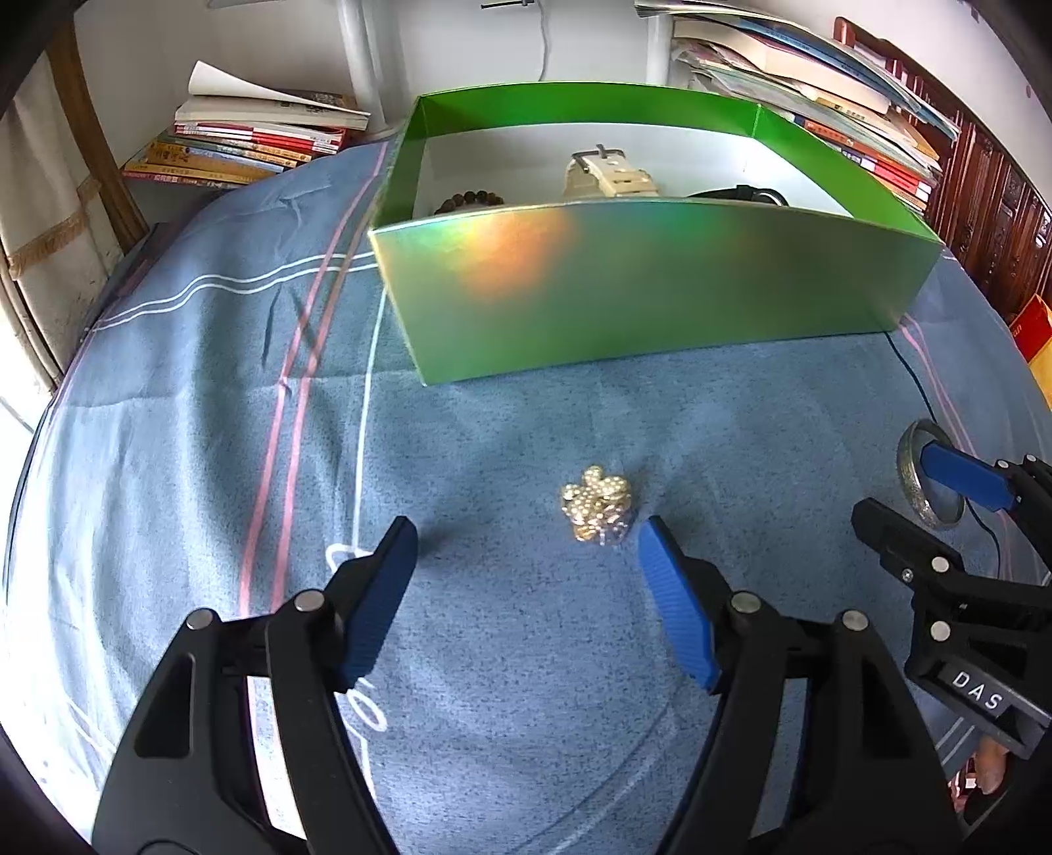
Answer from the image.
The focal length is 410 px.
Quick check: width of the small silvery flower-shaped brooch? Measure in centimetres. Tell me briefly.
2.2 cm wide.
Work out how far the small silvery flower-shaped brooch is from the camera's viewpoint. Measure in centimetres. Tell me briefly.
12.2 cm or so.
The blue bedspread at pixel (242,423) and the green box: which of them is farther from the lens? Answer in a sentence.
The blue bedspread is the more distant one.
